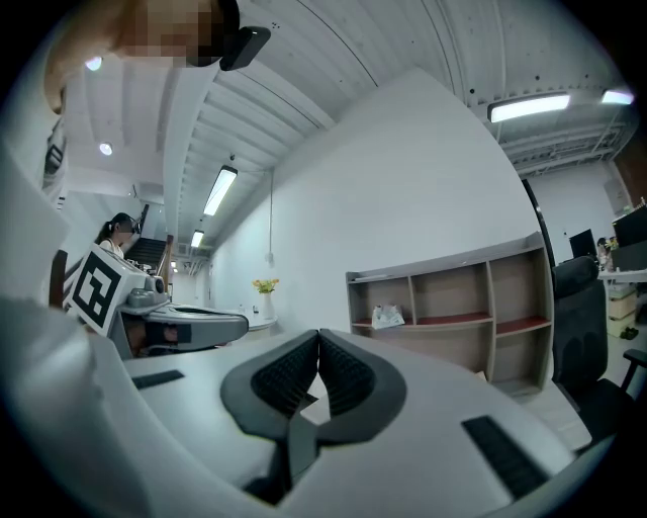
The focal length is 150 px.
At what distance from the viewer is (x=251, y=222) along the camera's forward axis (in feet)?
7.018

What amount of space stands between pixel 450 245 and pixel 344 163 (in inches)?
35.97

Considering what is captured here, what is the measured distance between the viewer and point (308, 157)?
1.375 metres

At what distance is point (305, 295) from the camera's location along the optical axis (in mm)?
1172

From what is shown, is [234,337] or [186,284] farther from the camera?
[186,284]

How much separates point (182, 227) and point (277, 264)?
11.779 feet

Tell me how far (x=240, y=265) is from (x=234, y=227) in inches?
38.80

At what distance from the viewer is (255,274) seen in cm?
183.5

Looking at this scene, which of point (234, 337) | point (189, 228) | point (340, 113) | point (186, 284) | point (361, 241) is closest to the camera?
point (234, 337)

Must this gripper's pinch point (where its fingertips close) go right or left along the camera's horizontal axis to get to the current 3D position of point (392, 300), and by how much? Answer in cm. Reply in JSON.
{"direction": "right", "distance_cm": 36.8}

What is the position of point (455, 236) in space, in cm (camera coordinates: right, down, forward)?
(59.9, -8.5, 55.8)

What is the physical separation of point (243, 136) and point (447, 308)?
2293mm

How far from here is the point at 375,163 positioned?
0.873 meters

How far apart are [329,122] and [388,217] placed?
43.75 inches

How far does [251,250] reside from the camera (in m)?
2.008

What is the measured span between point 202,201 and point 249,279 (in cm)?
185.7

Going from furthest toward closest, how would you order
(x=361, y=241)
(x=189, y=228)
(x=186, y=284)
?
(x=186, y=284)
(x=189, y=228)
(x=361, y=241)

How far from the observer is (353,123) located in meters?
1.034

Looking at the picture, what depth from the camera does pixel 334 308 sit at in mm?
978

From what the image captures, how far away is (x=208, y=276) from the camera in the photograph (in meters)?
4.420

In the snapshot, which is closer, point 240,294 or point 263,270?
point 263,270

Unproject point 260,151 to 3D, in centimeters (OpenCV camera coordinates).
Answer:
(-77.3, -129.2, 160.6)

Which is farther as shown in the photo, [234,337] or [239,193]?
[239,193]

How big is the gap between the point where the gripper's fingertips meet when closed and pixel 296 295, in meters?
1.192

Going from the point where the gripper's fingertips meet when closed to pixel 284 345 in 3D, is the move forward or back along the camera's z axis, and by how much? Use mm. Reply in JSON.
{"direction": "back", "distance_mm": 22}

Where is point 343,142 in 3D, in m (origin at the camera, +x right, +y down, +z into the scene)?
(0.171, -0.935, 1.088)

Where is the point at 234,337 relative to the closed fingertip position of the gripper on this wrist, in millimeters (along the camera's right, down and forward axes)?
(-88, 36, 33)
